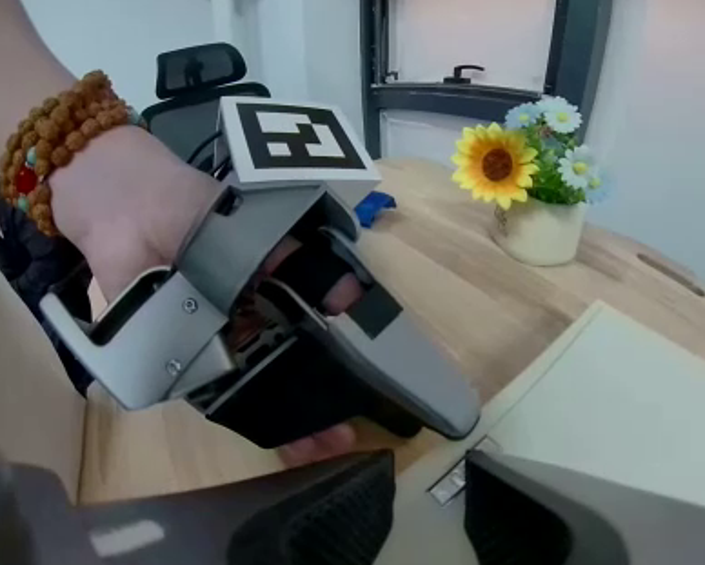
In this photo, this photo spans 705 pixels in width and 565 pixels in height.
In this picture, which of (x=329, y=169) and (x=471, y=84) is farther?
(x=471, y=84)

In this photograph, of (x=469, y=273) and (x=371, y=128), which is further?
(x=371, y=128)

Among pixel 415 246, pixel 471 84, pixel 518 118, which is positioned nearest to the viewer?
pixel 518 118

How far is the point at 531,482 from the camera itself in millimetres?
47

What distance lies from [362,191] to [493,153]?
0.208 meters

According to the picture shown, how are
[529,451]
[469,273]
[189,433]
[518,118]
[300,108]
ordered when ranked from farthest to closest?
[469,273] > [518,118] > [189,433] > [300,108] > [529,451]

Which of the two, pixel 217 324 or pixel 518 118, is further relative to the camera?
pixel 518 118

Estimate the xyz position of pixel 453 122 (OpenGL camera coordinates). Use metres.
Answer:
(0.318, 0.568, -0.849)

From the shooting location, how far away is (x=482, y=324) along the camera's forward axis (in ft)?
0.732

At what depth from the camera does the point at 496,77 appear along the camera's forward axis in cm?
66.3

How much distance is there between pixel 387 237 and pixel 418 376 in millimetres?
274

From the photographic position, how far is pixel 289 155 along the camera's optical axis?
5.25 inches

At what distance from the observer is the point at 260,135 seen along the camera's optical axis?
136 mm

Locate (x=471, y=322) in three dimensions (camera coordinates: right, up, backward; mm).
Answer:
(106, -35, -227)

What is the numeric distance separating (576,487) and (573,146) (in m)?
0.322

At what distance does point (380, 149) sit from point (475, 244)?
1096mm

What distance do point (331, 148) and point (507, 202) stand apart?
0.662ft

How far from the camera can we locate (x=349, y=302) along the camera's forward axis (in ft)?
0.415

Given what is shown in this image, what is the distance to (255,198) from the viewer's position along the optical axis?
124 mm

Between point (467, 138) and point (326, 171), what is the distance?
215mm

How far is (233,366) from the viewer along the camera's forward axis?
0.126 metres

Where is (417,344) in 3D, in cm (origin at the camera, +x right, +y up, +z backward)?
(2.8, -2.8, -11.8)

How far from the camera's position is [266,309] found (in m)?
0.138
